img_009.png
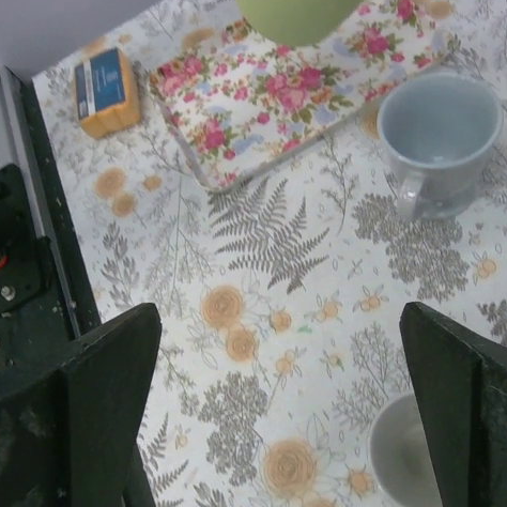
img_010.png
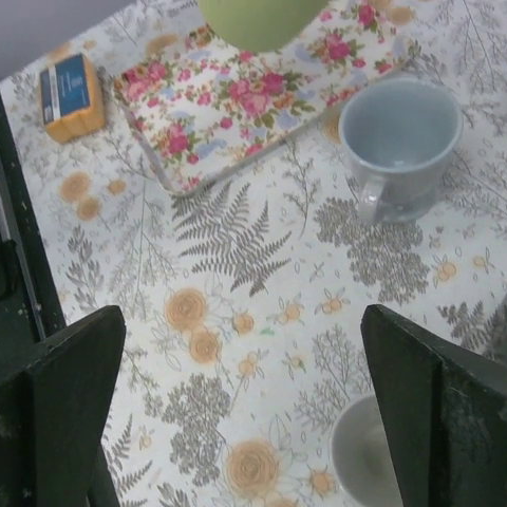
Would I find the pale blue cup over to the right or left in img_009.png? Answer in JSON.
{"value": "right"}
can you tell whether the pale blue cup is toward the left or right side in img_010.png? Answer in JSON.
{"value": "right"}
